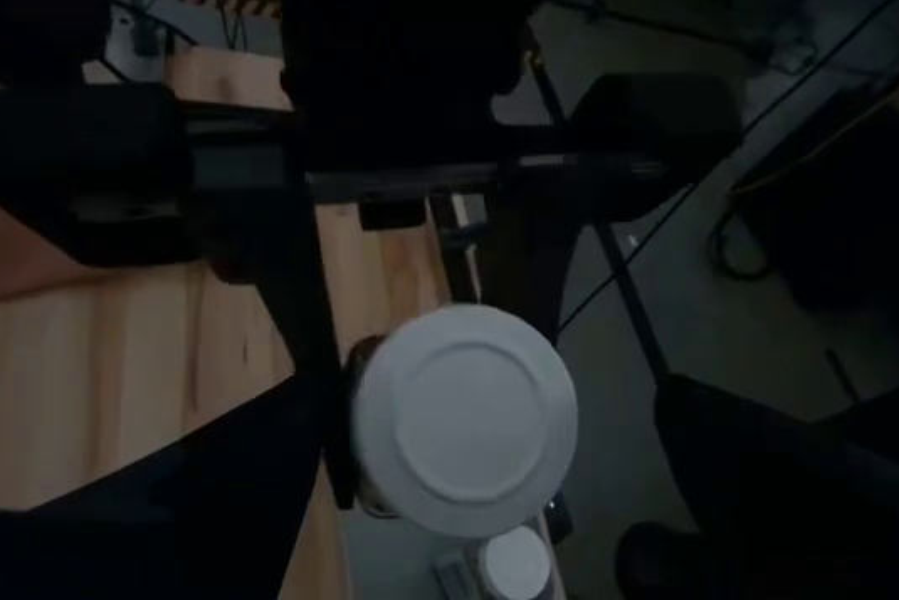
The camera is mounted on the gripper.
Prompt: will need to grip the lid seen at (464,422), how wide is it
Round it.
Response: 5 centimetres

Prompt: What distance is the lid seen at (464,422) from the camera at? Round it.
Response: 11 centimetres

